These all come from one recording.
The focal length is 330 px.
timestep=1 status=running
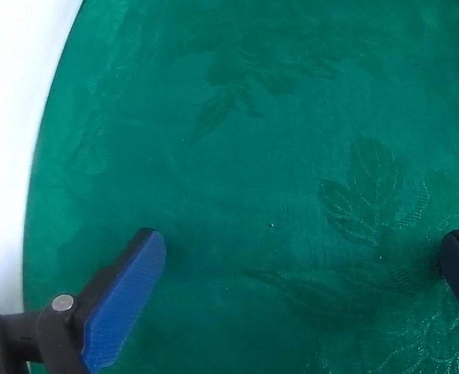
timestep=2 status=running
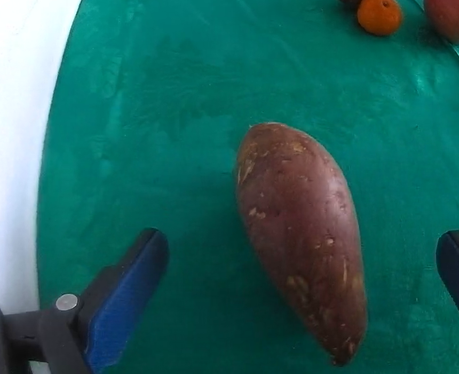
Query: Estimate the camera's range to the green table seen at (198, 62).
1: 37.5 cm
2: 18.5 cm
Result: 2
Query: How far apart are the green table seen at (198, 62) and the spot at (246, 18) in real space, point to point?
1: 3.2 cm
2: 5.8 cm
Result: 2
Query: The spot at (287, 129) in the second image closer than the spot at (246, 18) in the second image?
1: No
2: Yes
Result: 2
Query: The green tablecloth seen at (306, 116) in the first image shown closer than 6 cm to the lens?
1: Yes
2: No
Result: 2
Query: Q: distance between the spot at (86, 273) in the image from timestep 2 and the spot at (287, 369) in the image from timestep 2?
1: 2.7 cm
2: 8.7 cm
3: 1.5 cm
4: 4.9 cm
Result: 2
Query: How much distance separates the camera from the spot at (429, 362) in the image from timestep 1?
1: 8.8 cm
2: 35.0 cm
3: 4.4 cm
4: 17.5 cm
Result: 1
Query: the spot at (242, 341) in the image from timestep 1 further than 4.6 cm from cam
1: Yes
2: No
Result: 1
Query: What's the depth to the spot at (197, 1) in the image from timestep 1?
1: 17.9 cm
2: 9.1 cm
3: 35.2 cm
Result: 1
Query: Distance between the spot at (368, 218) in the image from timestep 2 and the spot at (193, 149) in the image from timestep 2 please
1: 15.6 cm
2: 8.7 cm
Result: 2
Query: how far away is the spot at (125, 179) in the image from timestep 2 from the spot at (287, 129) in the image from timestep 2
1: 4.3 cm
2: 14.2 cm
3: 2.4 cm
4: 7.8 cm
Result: 4
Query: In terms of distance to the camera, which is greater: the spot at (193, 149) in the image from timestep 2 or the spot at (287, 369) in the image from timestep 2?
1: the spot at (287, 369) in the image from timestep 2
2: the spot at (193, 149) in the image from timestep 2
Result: 2
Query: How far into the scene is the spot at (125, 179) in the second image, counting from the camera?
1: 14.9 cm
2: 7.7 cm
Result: 1
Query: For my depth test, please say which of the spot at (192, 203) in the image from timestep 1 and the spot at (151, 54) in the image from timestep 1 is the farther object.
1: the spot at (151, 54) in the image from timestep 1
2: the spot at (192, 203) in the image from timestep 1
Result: 1
